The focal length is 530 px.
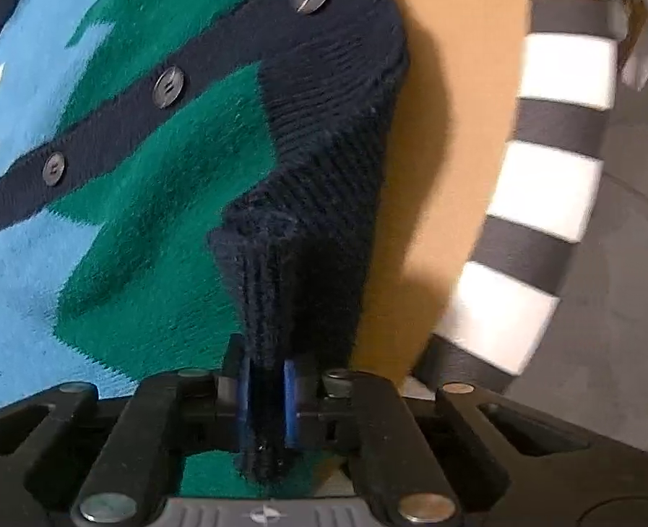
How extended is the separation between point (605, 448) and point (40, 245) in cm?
32.0

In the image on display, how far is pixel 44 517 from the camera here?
0.167 ft

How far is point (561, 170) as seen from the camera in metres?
0.18

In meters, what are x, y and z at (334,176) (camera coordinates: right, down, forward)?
(0.003, -0.026, 0.158)

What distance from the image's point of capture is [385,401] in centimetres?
9.1

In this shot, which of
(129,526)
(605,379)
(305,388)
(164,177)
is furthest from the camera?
(605,379)

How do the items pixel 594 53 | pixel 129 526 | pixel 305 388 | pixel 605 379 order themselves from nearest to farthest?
pixel 129 526 → pixel 305 388 → pixel 594 53 → pixel 605 379

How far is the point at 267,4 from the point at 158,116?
8.3 cm

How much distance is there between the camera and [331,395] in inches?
4.09

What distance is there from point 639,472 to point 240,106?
0.690 ft

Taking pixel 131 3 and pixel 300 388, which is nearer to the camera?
pixel 300 388

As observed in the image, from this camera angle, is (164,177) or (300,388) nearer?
(300,388)

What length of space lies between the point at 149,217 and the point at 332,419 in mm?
181

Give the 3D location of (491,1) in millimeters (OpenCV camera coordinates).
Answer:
(73, -107, 200)

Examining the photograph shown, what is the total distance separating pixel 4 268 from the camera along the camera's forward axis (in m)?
0.31

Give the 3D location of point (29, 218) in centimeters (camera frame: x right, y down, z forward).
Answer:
(-19.4, -2.8, 31.8)

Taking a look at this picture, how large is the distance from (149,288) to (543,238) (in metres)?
0.18

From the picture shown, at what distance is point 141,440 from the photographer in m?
0.07

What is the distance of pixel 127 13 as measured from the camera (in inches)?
11.38

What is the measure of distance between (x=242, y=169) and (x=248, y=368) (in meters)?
0.14

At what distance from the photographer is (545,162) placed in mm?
182

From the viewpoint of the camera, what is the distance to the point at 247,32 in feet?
0.81

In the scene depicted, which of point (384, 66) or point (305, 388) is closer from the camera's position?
point (305, 388)
